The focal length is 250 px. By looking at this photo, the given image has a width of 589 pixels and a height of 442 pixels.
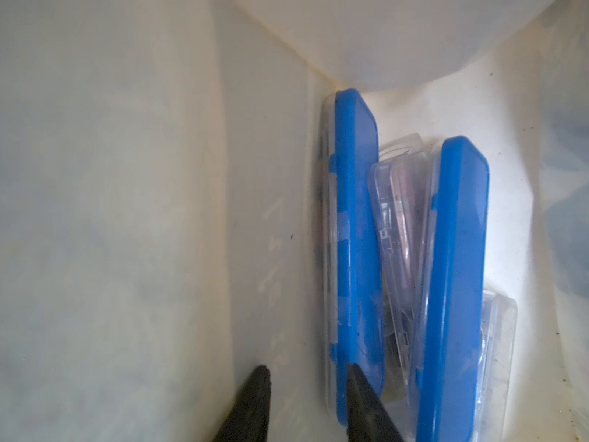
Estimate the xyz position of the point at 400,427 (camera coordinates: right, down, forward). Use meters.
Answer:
(0.053, 0.095, 0.116)

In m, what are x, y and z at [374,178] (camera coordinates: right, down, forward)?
(0.045, -0.022, 0.137)

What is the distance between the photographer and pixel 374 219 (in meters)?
0.138

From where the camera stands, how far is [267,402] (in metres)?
0.084

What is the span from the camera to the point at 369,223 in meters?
0.135

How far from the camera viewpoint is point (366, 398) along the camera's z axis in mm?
71

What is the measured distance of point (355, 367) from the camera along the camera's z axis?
86 mm

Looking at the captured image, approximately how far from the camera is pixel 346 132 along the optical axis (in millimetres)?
129

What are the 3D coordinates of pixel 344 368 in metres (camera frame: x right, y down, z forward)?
(0.024, 0.066, 0.114)

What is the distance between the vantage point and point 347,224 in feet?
0.405

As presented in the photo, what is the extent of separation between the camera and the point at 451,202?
0.120 m

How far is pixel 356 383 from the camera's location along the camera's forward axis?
7.8 cm
